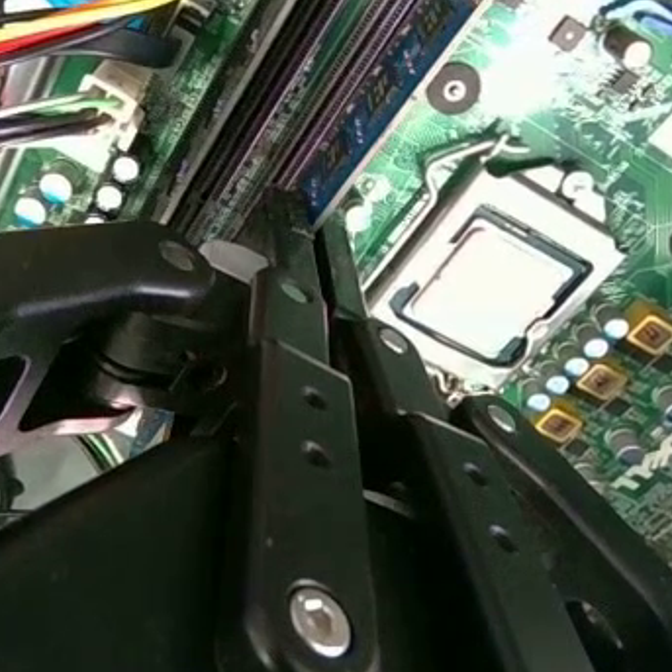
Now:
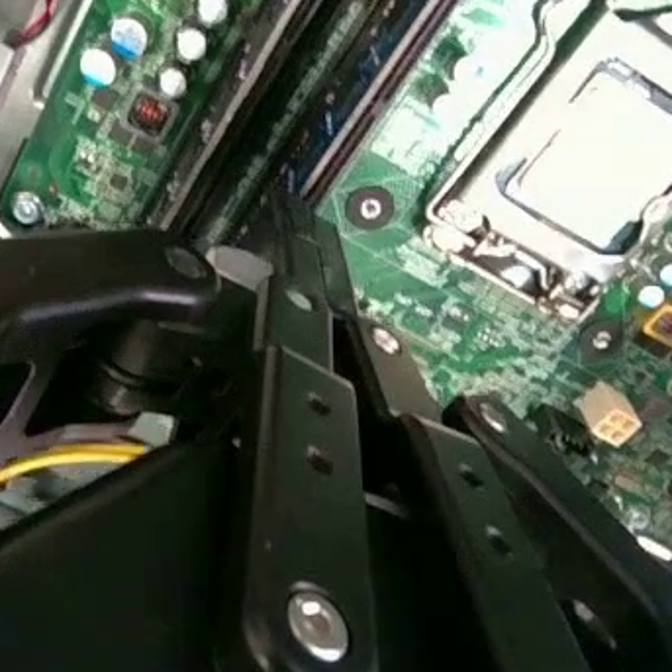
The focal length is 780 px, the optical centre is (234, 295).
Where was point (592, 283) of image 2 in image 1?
[486, 388]
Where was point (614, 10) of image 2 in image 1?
[488, 165]
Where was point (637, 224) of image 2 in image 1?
[523, 340]
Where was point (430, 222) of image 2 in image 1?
hidden
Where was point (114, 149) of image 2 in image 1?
hidden
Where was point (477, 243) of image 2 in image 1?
hidden
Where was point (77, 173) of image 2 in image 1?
hidden
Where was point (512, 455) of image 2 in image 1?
on the gripper
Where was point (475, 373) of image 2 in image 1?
hidden
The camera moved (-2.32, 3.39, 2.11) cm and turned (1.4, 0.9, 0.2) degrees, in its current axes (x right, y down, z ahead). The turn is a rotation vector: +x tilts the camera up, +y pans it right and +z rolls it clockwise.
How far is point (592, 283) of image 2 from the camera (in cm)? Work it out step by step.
In image 1: (486, 388)
Lens distortion: small
Corrected for the turn = (486, 388) rotated by (-1.4, -0.9, -0.2) degrees = (474, 406)
Disparity in y = 406 − 283 = 123 px
Pixels from centre = 406 − 295 = 111 px
Depth = (focal length × move down − pixels from centre × move ahead) ÷ disparity = (780 × 3.39 − 111 × 2.11) ÷ 123 = (2644.2 − 234.21) ÷ 123 = 2409.99 ÷ 123 = 19.6 cm
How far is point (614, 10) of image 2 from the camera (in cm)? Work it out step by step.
In image 1: (488, 165)
Lens distortion: small
Corrected for the turn = (488, 165) rotated by (-1.4, -0.9, -0.2) degrees = (473, 184)
Disparity in y = 184 − 10 = 174 px
Pixels from centre = 184 − 295 = -111 px
Depth = (focal length × move down − pixels from centre × move ahead) ÷ disparity = (780 × 3.39 − (-111) × 2.11) ÷ 174 = (2644.2 − (-234.21)) ÷ 174 = 2878.41 ÷ 174 = 16.5 cm
